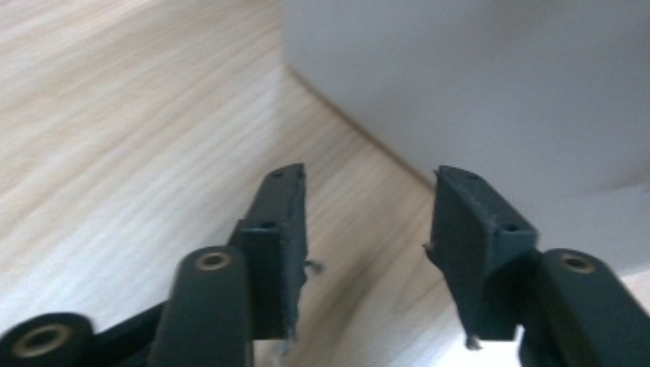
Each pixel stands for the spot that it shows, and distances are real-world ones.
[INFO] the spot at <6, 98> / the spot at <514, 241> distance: 192 mm
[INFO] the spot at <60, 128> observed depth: 156 mm
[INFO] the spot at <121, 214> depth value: 143 mm
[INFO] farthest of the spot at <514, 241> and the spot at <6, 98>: the spot at <6, 98>
